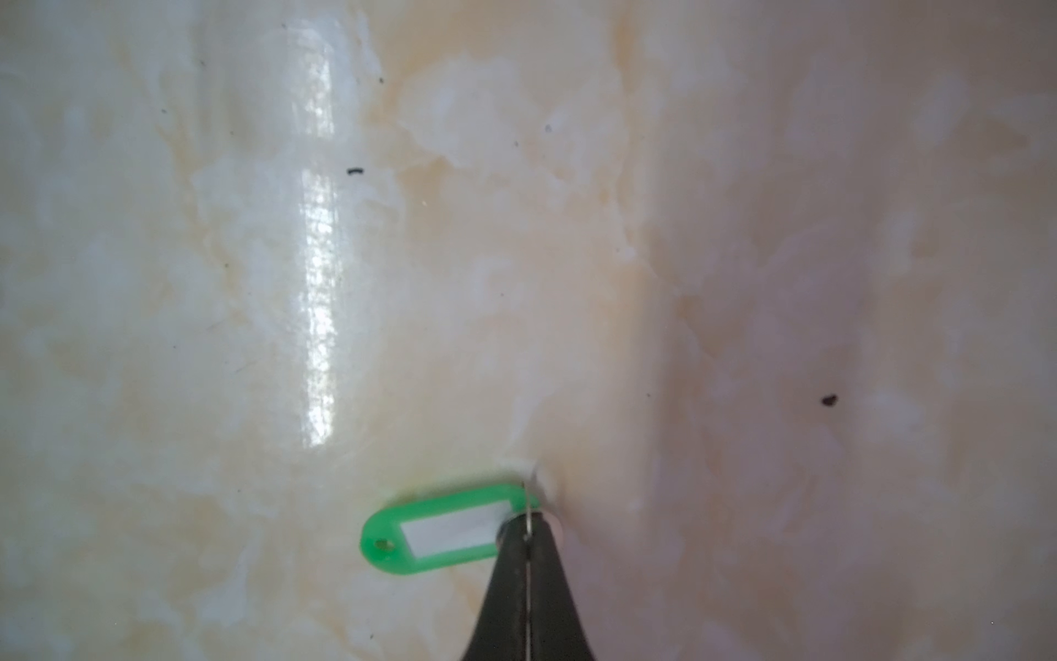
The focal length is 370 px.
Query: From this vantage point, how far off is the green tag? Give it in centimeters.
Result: 10.1 cm
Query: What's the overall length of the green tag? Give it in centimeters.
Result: 4.4 cm
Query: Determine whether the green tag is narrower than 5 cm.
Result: yes
